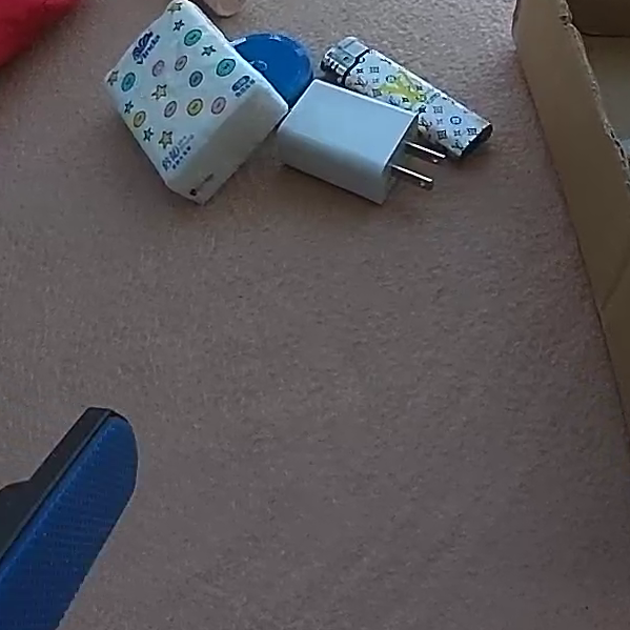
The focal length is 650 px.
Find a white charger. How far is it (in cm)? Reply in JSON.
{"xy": [345, 140], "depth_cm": 24.2}
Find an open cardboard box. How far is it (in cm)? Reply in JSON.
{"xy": [625, 171], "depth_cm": 18.8}
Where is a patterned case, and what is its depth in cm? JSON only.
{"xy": [412, 104], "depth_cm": 26.9}
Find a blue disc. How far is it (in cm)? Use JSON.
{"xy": [279, 57], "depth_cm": 27.7}
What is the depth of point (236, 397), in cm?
21.3
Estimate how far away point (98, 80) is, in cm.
28.5
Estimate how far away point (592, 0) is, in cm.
28.6
